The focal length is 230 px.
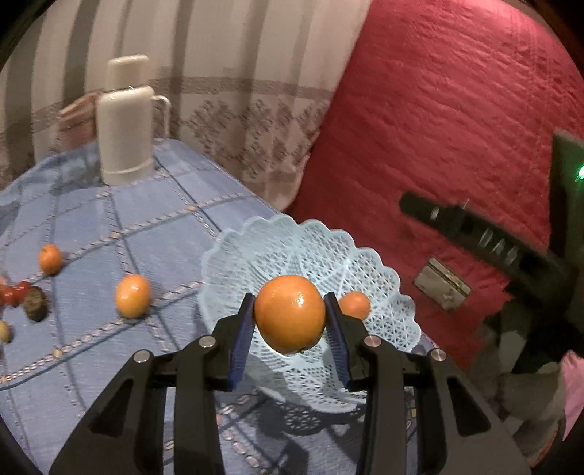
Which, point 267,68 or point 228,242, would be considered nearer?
point 228,242

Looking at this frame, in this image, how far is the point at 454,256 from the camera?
0.731 m

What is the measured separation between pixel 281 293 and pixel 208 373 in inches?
2.08

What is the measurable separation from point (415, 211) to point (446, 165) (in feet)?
2.688

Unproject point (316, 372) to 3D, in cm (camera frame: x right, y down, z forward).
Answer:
(2.6, 12.1, 18.1)

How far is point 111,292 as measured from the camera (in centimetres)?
18.9

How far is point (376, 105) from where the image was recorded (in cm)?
82.0

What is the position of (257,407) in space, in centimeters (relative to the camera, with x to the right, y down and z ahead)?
(-2.7, 14.0, 15.0)

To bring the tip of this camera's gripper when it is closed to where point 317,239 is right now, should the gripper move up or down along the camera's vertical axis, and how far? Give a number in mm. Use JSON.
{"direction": "up", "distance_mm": 37}

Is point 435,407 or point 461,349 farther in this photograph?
point 461,349

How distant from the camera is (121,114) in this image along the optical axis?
0.256m

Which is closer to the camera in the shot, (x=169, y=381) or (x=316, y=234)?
(x=169, y=381)

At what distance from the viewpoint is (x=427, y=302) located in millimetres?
819

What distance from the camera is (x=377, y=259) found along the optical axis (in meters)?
0.257

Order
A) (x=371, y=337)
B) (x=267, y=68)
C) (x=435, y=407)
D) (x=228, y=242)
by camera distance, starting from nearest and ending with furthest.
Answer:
(x=435, y=407), (x=371, y=337), (x=228, y=242), (x=267, y=68)

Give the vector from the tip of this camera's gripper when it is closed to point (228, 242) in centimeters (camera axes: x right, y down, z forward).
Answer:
(-6.0, -3.4, 8.9)

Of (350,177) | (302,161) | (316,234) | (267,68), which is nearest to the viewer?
(316,234)

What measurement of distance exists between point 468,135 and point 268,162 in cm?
84.7

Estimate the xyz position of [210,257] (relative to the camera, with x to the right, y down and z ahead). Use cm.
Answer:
(-7.1, 1.5, 19.4)

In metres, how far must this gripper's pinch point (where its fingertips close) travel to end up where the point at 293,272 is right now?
0.141

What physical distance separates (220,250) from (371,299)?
0.177 metres

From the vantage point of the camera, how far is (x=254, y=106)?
26.29 inches

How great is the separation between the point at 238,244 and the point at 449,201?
2.813ft

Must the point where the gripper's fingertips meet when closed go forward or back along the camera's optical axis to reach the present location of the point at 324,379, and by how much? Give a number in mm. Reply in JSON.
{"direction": "forward", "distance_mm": 40}

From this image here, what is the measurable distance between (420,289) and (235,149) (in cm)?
94.6

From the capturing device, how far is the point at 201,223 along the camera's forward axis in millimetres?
306

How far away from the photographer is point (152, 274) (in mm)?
224
